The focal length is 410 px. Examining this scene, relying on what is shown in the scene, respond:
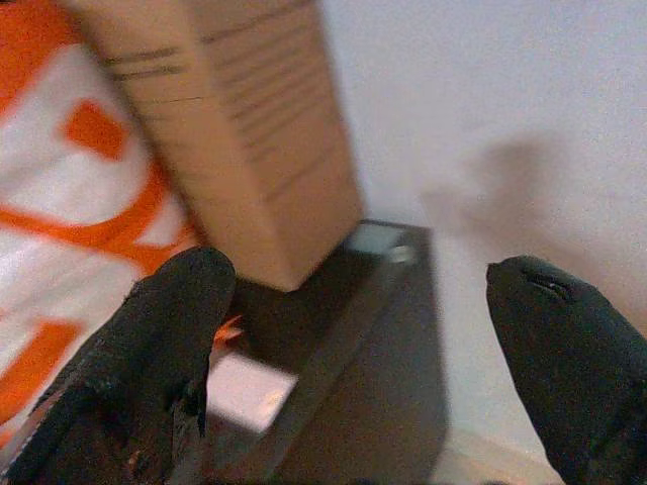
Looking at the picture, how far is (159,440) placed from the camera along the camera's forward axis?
0.216 feet

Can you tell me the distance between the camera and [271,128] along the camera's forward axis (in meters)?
0.399

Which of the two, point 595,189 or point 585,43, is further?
point 595,189

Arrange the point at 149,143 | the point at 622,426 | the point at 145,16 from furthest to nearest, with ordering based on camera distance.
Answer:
the point at 149,143, the point at 145,16, the point at 622,426

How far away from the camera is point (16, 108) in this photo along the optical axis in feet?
1.067

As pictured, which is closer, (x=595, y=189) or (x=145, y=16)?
(x=145, y=16)

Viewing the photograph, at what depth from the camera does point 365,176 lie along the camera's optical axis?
0.553m

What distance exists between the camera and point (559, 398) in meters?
0.073

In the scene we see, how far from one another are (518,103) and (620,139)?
0.094m

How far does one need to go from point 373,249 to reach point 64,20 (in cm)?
39.1

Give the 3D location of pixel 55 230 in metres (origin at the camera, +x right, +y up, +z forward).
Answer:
(-0.240, 0.012, 0.364)

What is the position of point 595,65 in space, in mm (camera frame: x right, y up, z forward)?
(227, 151, 344)

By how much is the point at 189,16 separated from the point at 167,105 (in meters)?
0.104

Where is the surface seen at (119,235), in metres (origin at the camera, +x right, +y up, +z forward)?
(-0.206, 0.008, 0.411)

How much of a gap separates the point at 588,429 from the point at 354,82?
18.11 inches

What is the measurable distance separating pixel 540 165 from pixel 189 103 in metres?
0.351

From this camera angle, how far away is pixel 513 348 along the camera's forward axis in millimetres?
88

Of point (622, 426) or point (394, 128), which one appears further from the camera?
point (394, 128)

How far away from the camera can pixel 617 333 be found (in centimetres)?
6.6

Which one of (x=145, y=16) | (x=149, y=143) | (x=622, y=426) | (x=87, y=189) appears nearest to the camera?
(x=622, y=426)

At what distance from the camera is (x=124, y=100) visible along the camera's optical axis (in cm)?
42.7

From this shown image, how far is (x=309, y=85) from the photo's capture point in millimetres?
428

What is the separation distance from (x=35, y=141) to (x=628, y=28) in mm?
483
